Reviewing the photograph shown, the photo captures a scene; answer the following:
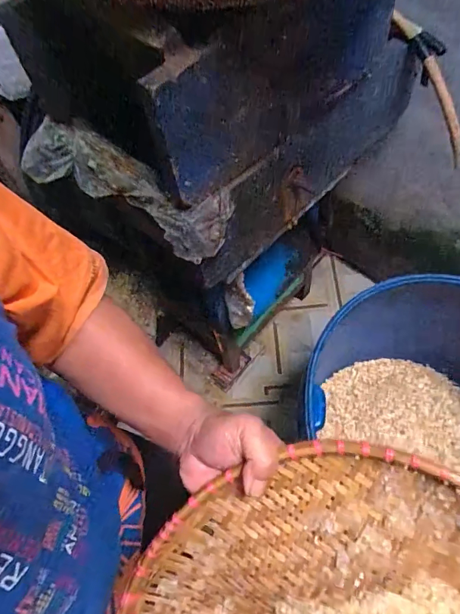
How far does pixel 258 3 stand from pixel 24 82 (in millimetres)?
711

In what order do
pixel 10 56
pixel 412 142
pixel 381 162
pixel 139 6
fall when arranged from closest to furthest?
1. pixel 139 6
2. pixel 10 56
3. pixel 412 142
4. pixel 381 162

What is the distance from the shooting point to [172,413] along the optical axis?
36.9cm

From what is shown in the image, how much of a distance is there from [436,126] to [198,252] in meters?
0.664

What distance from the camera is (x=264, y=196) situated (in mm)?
702

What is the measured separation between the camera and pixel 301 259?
1091 mm

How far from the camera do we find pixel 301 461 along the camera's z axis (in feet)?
1.114

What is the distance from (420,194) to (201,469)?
1034 millimetres

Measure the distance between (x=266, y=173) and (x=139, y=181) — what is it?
19.8 cm

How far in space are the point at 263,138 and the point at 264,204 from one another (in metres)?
0.137

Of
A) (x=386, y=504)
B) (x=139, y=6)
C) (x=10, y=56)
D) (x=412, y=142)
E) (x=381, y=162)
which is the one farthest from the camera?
(x=381, y=162)

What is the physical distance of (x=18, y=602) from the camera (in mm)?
264

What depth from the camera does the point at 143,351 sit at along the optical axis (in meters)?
0.391

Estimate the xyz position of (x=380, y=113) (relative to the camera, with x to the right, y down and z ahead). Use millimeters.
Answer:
(341, -439, 948)

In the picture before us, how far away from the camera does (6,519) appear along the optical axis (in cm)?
24.9

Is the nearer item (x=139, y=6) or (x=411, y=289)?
(x=139, y=6)

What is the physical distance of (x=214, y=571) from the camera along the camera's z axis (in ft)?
1.184

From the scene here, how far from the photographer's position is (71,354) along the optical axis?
38.2 cm

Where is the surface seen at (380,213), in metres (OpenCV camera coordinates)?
(0.451, -0.279, 1.252)

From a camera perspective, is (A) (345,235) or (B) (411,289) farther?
(A) (345,235)

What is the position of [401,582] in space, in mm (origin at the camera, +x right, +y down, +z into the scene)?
(134, 216, 327)

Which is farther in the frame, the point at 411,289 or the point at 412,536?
the point at 411,289

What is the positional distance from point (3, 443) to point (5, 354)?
0.174 feet
